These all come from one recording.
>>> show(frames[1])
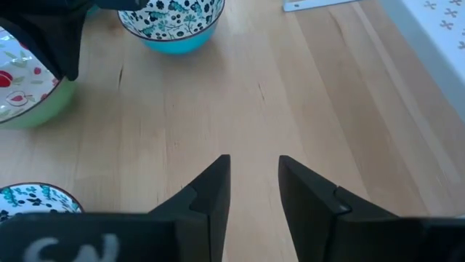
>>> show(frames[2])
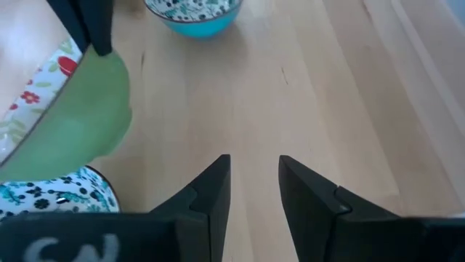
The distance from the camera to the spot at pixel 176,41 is 0.303 m.
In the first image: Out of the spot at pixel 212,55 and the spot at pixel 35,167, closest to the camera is the spot at pixel 35,167.
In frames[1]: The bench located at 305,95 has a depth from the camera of 0.277 m.
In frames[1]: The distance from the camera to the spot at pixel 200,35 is 0.255 m.
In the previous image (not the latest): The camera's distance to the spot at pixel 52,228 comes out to 0.035 m.
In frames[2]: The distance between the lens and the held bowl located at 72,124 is 0.124 m.
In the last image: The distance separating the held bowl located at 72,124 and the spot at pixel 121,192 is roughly 0.123 m.
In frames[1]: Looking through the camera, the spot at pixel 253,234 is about 0.212 m away.
